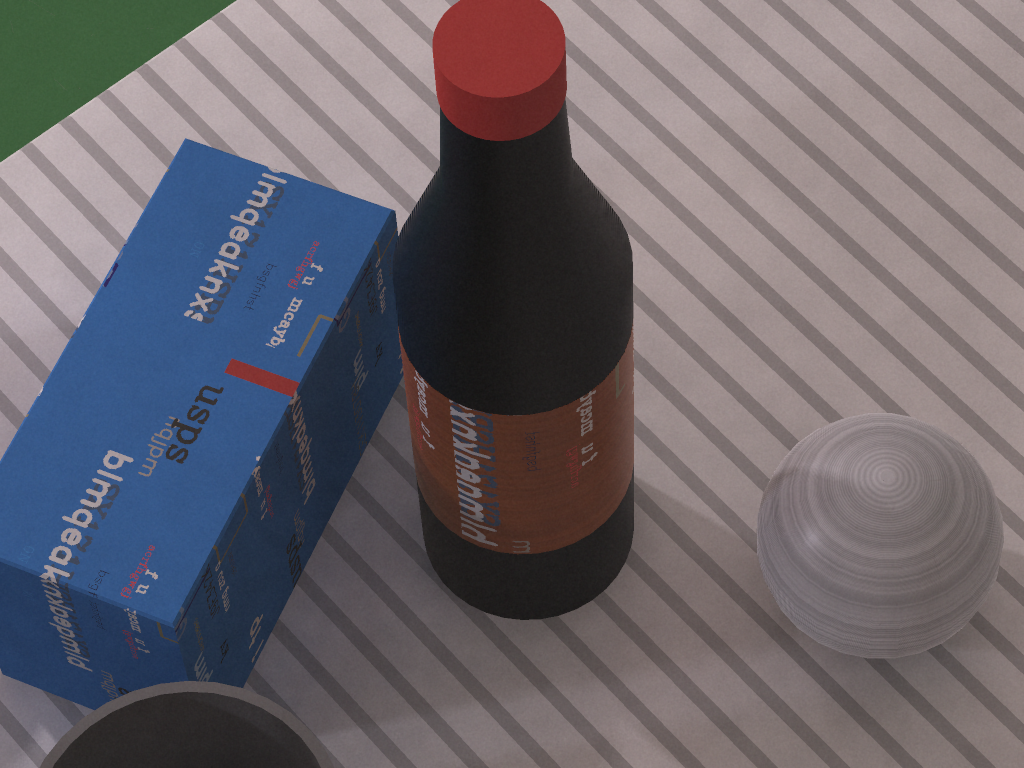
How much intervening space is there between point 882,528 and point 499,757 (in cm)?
12.6

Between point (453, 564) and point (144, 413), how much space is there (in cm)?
10.0

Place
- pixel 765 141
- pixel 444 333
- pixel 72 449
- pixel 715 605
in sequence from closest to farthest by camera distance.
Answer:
pixel 444 333, pixel 72 449, pixel 715 605, pixel 765 141

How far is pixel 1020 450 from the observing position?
960 millimetres

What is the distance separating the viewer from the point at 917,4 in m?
1.041

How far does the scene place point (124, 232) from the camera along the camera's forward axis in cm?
100.8

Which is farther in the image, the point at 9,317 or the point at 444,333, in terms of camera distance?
the point at 9,317

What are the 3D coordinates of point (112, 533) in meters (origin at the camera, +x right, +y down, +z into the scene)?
(-0.103, 0.039, 0.865)

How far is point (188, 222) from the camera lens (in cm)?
91.3

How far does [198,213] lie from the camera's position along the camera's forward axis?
91.4cm

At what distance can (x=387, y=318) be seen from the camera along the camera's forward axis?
942mm

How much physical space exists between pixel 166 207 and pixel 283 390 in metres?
0.068

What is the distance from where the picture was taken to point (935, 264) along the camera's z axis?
992 mm

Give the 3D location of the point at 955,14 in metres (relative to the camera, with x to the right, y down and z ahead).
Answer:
(0.137, -0.114, 1.038)

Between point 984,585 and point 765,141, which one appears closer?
point 984,585

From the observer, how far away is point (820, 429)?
0.906m

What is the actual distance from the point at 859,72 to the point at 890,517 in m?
0.200

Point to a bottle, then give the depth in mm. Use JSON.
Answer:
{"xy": [516, 330], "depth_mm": 811}
